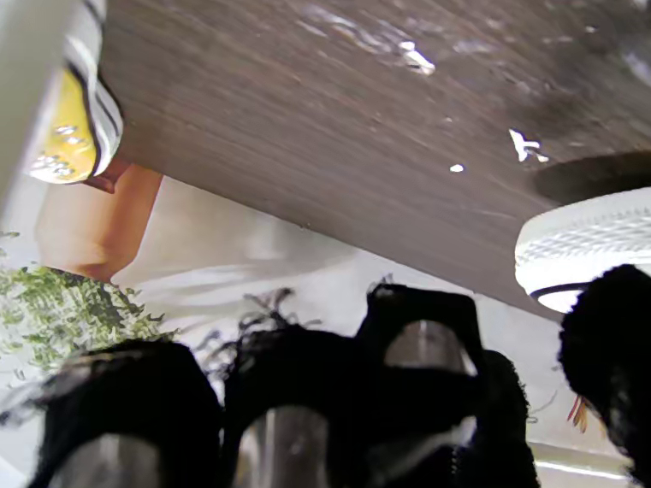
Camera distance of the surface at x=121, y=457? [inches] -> 2.3 inches.
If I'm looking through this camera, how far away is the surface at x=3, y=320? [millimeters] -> 367 millimeters.
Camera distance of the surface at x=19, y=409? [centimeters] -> 36.7 centimeters.
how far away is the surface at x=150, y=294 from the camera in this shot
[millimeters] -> 415 millimeters.
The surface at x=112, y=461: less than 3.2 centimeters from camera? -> Nope.
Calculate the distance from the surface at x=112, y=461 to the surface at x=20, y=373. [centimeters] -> 38.7 centimeters.
